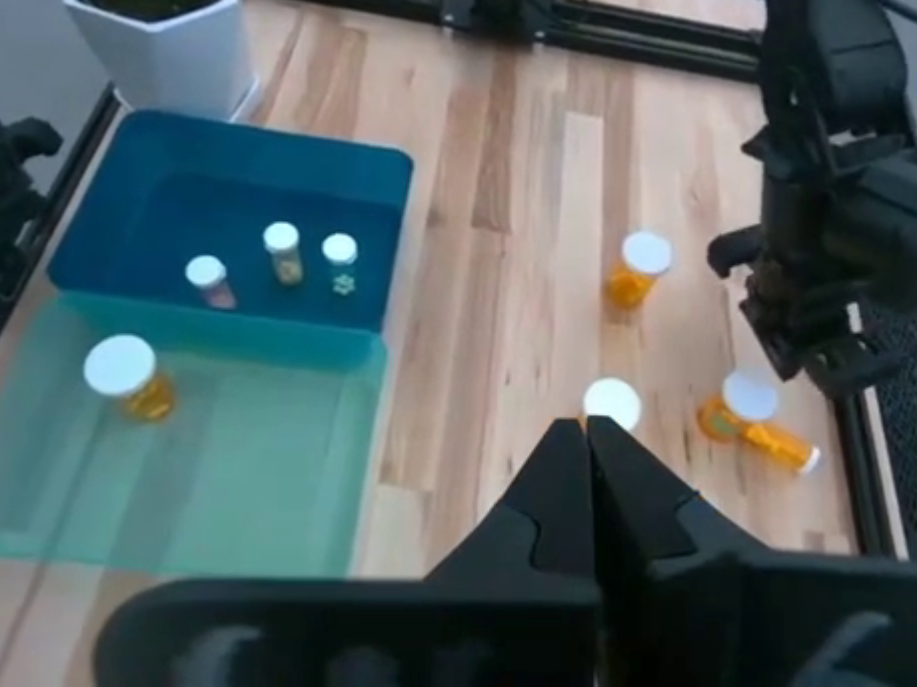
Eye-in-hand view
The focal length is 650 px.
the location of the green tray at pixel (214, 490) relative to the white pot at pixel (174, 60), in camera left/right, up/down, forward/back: 6 centimetres right, 35 centimetres down and 6 centimetres back
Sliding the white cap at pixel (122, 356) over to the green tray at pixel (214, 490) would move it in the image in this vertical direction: down.
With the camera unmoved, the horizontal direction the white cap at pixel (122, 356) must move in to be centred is right.
